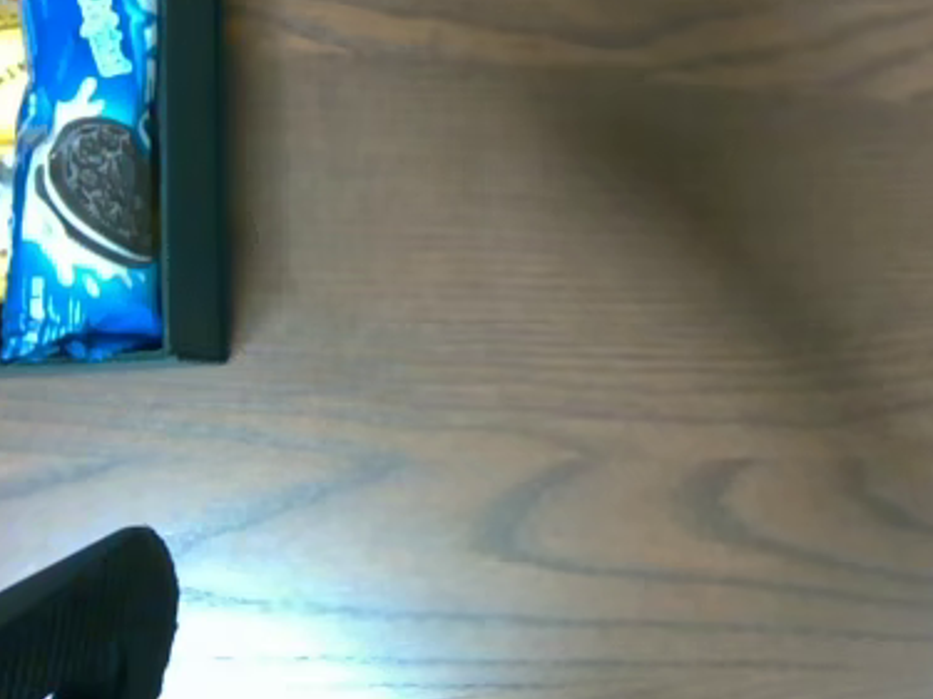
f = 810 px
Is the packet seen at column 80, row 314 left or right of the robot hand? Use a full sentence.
From the hand's current position, the packet seen at column 80, row 314 is to the left.
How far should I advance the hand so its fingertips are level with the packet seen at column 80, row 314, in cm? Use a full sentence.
Depth-wise, along the approach, the packet seen at column 80, row 314 lies in front of the fingers by 14.2 cm.
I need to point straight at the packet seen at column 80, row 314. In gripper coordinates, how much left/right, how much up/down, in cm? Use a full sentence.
To center the packet seen at column 80, row 314 on the tool axis, the gripper moves 14.3 cm left and 3.5 cm down.
